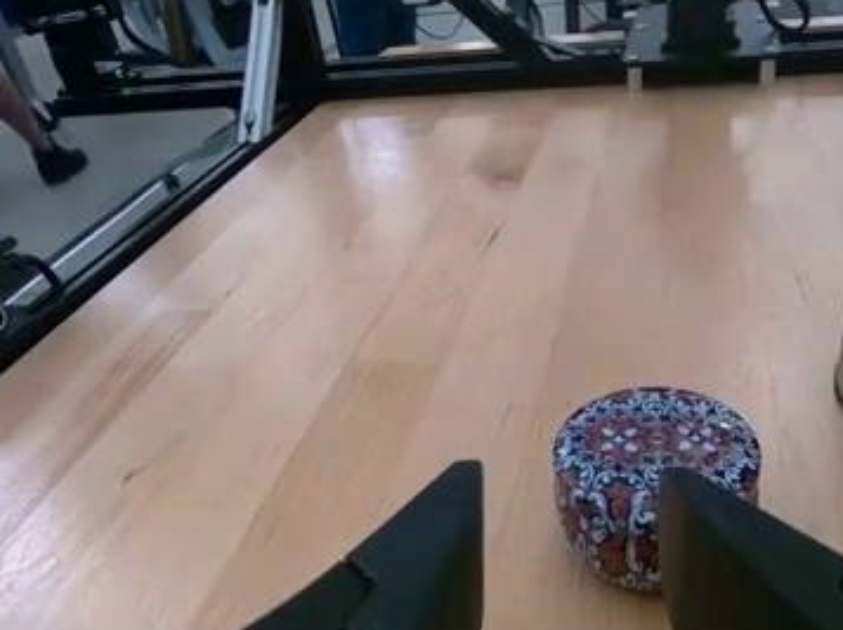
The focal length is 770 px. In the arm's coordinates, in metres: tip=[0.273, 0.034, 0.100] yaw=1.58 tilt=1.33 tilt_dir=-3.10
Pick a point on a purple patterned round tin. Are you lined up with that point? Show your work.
Purple patterned round tin: pixel (648, 430)
Spot straight below the gripper: below the picture
Gap right in the picture ≈ 0.022 m
Gap up in the picture ≈ 0.105 m
Picture right, in the arm's axes = (cos(yaw), sin(yaw)) = (cos(1.58), sin(1.58)) = (-0.009, 1.000)
Picture up, in the arm's axes = (-sin(yaw), cos(yaw)) = (-1.000, -0.009)
Move = gap right × picture right + gap up × picture up = 0.022 × (-0.009, 1.000) + 0.105 × (-1.000, -0.009) = (-0.105, 0.021) m
Goal = tip + move = (0.273, 0.034) + (-0.105, 0.021) = (0.168, 0.055) m
Length of the move = √((-0.105)² + 0.021²) = 0.107 m
Lined up (within 0.02 m)? 0.107 ≥ 0.02, so no
